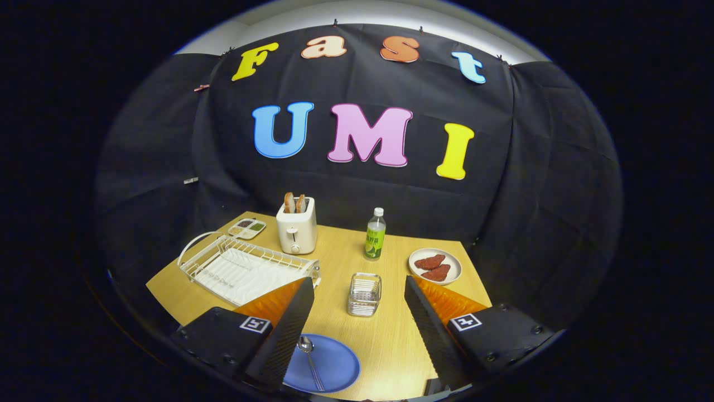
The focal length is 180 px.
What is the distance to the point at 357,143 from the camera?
0.743 metres

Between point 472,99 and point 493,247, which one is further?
point 493,247

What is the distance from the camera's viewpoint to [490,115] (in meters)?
0.628

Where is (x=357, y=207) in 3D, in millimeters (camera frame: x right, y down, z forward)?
(-23, -2, 872)

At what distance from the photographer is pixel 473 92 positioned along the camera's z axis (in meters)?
0.585

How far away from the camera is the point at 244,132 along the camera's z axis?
0.727 m

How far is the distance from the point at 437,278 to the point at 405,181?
1.632 feet

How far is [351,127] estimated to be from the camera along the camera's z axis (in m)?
0.712

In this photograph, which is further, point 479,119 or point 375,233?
point 479,119

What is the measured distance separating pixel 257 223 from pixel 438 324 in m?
0.888

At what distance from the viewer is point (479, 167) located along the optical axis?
2.467 feet

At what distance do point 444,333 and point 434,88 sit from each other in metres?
0.927

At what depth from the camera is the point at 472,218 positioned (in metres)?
0.872

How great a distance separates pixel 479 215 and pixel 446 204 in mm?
243

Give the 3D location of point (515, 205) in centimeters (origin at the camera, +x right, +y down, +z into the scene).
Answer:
(77.3, -1.5, 67.8)

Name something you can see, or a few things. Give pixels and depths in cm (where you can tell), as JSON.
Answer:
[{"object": "wooden table", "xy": [391, 341], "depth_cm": 31.3}, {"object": "metal spoon", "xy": [307, 348]}, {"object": "green bottle", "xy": [375, 235], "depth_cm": 57.4}, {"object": "blue plate", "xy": [329, 366]}, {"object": "small divided dish", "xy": [246, 228], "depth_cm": 72.0}, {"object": "small metal mesh basket", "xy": [365, 294]}]

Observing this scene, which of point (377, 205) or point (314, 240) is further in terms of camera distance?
point (377, 205)

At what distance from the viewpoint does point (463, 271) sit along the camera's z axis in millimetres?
554
